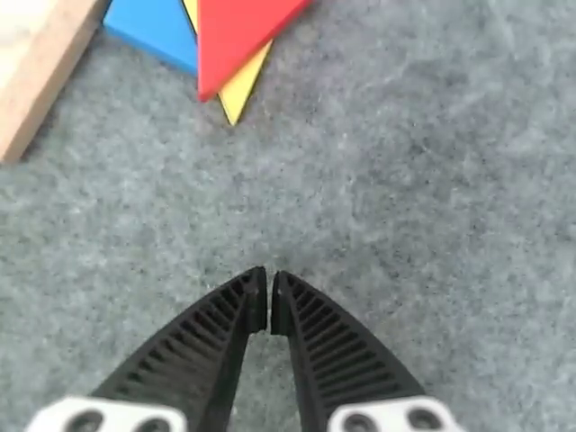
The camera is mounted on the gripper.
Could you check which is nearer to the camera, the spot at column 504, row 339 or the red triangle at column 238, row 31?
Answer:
the red triangle at column 238, row 31
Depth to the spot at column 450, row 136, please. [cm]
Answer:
15.2 centimeters
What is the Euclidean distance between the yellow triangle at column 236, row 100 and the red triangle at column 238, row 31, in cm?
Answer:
2.1 centimeters
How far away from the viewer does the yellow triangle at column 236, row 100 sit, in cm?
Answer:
13.5 centimeters
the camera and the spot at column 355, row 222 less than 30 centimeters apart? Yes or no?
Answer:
yes
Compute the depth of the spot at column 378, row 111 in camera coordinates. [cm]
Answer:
14.9 centimeters
